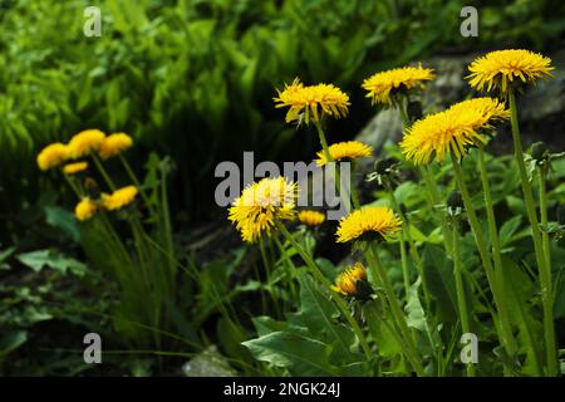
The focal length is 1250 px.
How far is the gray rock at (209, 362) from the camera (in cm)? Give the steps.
Edges: (182, 371), (237, 372)
True span: about 4.4 cm
Apparent span = sqrt((237 - 182)^2 + (372 - 371)^2) = 55 px
Distance = focal length * true span / apparent span = 1250 * 4.4 / 55 = 100.0 cm
